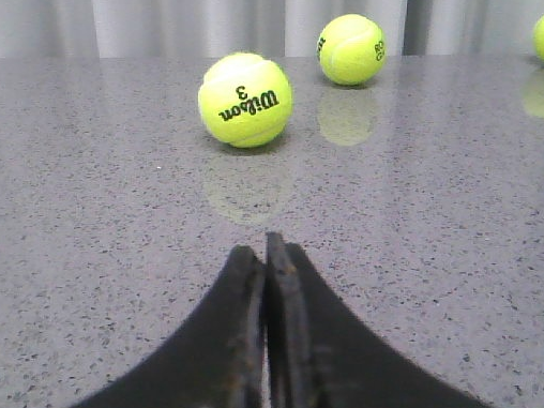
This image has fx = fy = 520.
Find the depth of the spot at 183,349. (in millimeters) Just the number.
78
For this photo, is the spot at 375,142 or the spot at 387,296 closer to the camera?
spot at 387,296
Depth difference? the spot at 376,284 vs. the spot at 354,323. (in millimeters) Just the number.
164
Range to the spot at 421,108 (millimeters)? Just the number.
461
Quick check: how far is the spot at 183,349 from the spot at 354,323 (millimeters)? Just the number.
27
Depth reading at the spot at 478,322 (millimeters)? Just the number.
228
